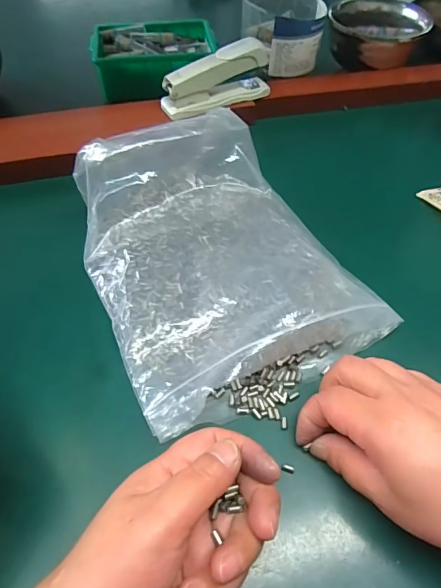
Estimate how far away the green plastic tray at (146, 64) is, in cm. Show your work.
Edge pixels: (92, 60), (216, 49)
Actual size ≈ 15.6 cm
Size in the image = √((216 − 92)² + (60 − 49)²) = 124 px
Focal length ≈ 410 px
Depth = focal length × actual size ÷ size in the image = 410 × 15.6 ÷ 124 = 51.6 cm
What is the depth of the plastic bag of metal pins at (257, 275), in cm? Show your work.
Edge pixels: (93, 141), (293, 399)
Actual size ≈ 25.2 cm
Size in the image = √((293 − 93)² + (399 − 141)²) = 326 px
Depth = focal length × actual size ÷ size in the image = 410 × 25.2 ÷ 326 = 31.7 cm
